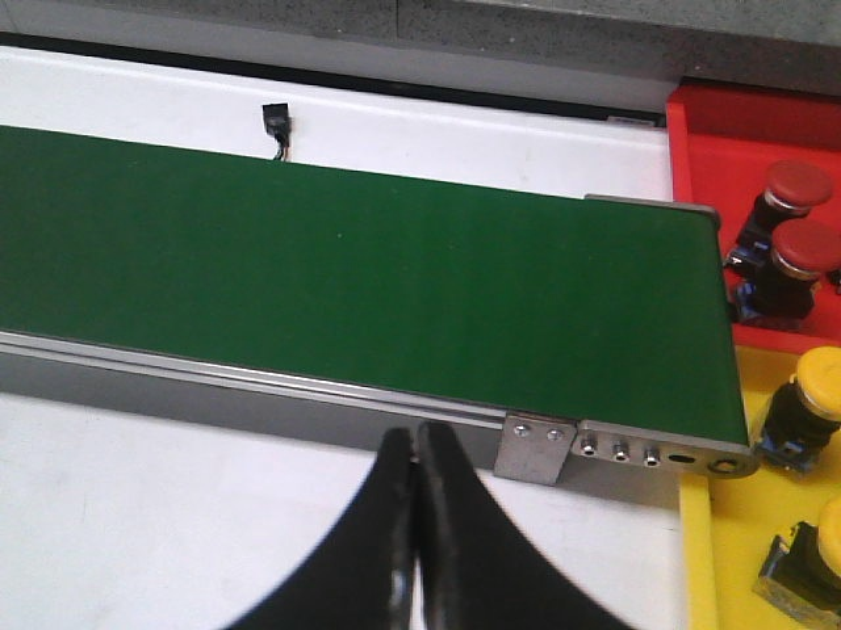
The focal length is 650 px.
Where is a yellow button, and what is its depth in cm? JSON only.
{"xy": [819, 366], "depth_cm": 30.9}
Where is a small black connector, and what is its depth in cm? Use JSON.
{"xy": [276, 114], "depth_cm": 52.2}
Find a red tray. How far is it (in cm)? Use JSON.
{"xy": [728, 131], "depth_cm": 51.8}
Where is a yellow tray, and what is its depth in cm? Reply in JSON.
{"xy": [733, 517], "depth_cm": 33.7}
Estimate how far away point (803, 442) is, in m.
0.327
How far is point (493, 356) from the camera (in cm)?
31.8
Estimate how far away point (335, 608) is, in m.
0.064
